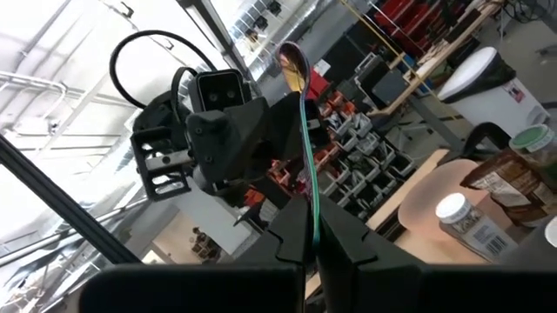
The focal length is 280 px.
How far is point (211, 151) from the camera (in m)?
0.23
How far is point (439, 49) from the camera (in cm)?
221.5
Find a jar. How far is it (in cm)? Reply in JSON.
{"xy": [466, 224], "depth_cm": 37.2}
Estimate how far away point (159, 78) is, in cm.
381.4
